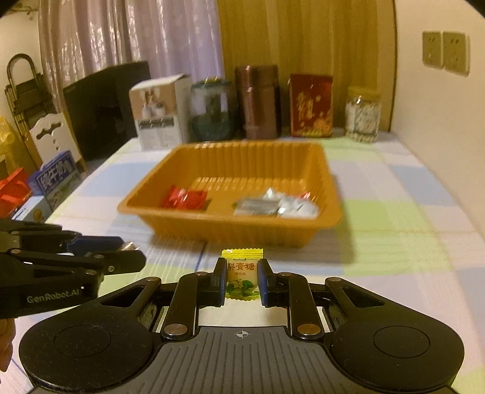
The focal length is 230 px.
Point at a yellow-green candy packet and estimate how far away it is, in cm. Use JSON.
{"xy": [241, 286], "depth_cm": 13.0}
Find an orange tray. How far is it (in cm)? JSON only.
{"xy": [235, 170], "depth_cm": 41.1}
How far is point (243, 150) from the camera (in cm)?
39.1
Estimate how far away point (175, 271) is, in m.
0.263
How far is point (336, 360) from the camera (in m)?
0.043
